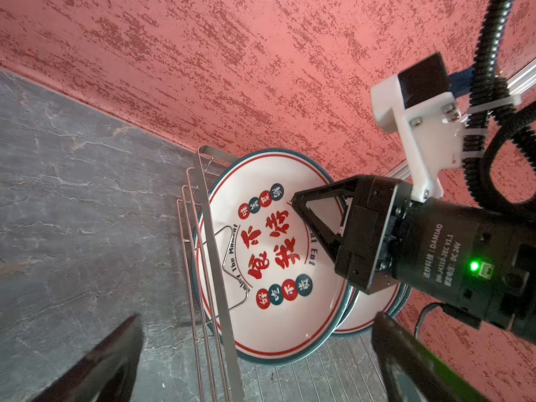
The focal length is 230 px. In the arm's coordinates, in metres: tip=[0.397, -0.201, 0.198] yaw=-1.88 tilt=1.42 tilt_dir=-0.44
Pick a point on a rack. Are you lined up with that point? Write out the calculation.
Rack: at (336, 375)
Where the gripper would land, going straight down: below the picture
Offset right in the picture ≈ 0.313 m
Offset up in the picture ≈ 0.080 m
Picture right, in the arm's axes = (cos(yaw), sin(yaw)) = (cos(-1.88), sin(-1.88)) = (-0.304, -0.953)
Picture up, in the arm's axes = (-sin(yaw), cos(yaw)) = (0.953, -0.304)
Move = offset right × picture right + offset up × picture up = 0.313 × (-0.304, -0.953) + 0.080 × (0.953, -0.304) = (-0.019, -0.323) m
New position = tip + move = (0.397, -0.201) + (-0.019, -0.323) = (0.378, -0.524) m
Distance to move = √((-0.019)² + (-0.323)²) = 0.324 m
Lined up (within 0.02 m)? 0.324 ≥ 0.02, so no
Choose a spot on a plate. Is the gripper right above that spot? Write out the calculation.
Plate: at (286, 291)
Where the gripper would land, going straight down: below the picture
Offset right in the picture ≈ 0.093 m
Offset up in the picture ≈ 0.080 m
Picture right, in the arm's axes = (cos(yaw), sin(yaw)) = (cos(-1.88), sin(-1.88)) = (-0.304, -0.953)
Picture up, in the arm's axes = (-sin(yaw), cos(yaw)) = (0.953, -0.304)
Move = offset right × picture right + offset up × picture up = 0.093 × (-0.304, -0.953) + 0.080 × (0.953, -0.304) = (0.048, -0.113) m
New position = tip + move = (0.397, -0.201) + (0.048, -0.113) = (0.445, -0.314) m
Distance to move = √(0.048² + (-0.113)²) = 0.123 m
Lined up (within 0.02 m)? 0.123 ≥ 0.02, so no
